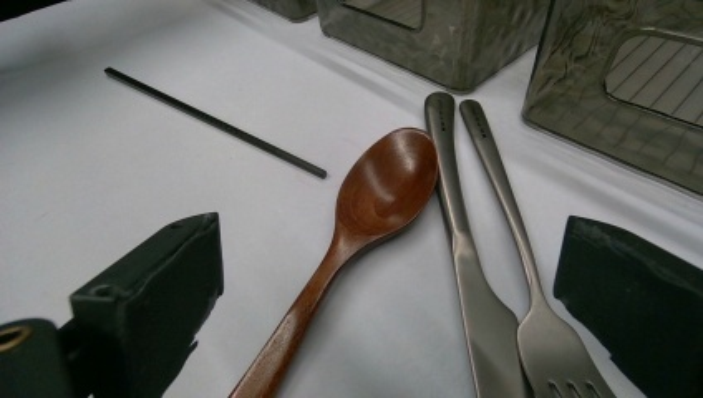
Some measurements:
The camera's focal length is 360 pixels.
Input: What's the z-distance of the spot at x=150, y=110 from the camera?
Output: 26.1 cm.
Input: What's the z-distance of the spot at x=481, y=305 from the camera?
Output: 13.4 cm.
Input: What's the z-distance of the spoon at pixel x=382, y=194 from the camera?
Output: 16.3 cm.
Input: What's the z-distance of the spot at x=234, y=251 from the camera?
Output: 16.9 cm.
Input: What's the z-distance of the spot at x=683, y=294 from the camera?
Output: 6.0 cm.
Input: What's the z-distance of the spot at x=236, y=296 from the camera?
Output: 15.3 cm.
